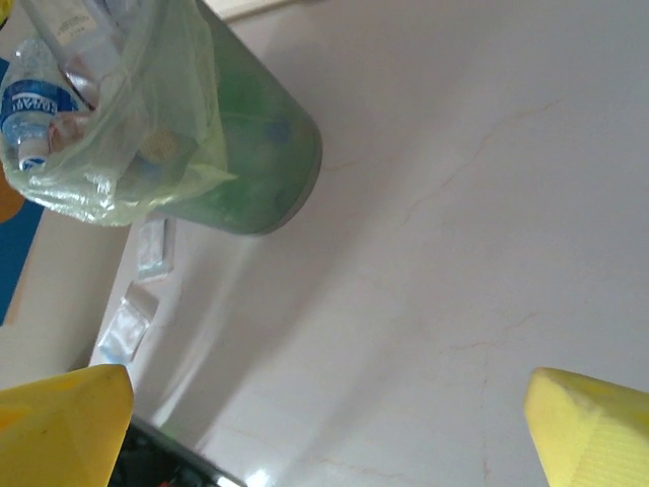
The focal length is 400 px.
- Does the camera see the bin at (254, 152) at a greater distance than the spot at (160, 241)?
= No
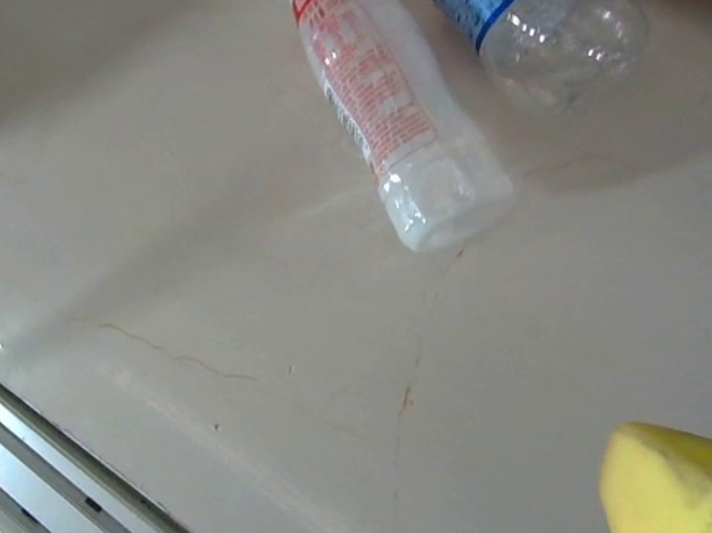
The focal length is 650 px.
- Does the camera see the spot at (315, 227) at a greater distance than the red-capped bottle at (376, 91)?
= Yes
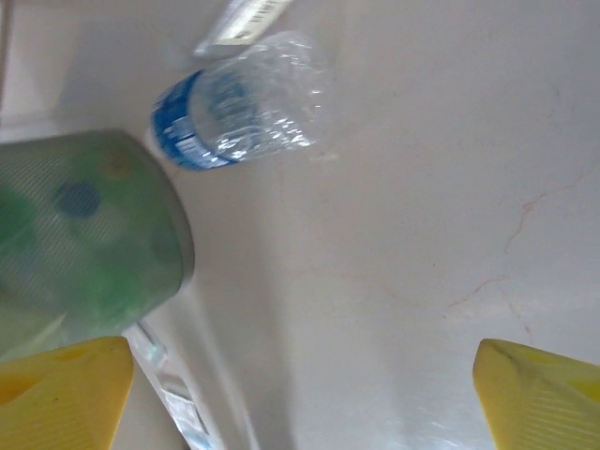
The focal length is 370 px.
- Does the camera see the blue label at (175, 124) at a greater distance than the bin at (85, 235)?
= No
